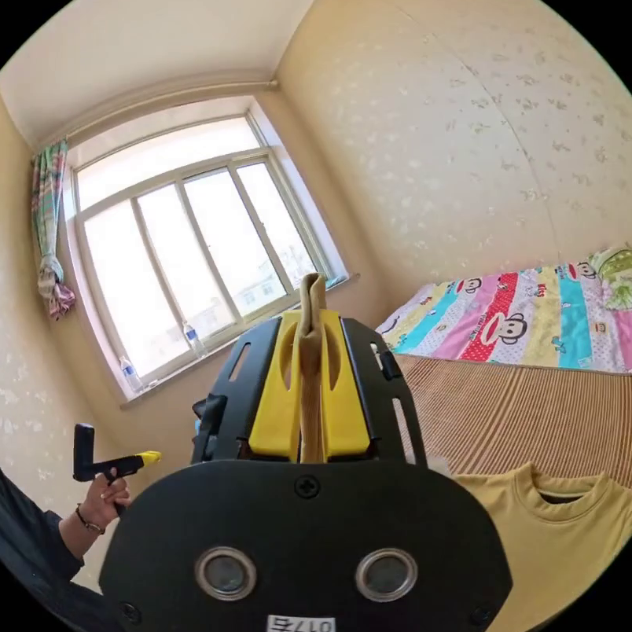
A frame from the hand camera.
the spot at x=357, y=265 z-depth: 1.91 m
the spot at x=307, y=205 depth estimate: 1.83 m
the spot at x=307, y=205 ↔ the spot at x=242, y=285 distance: 0.92 m
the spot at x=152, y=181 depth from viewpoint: 1.34 m
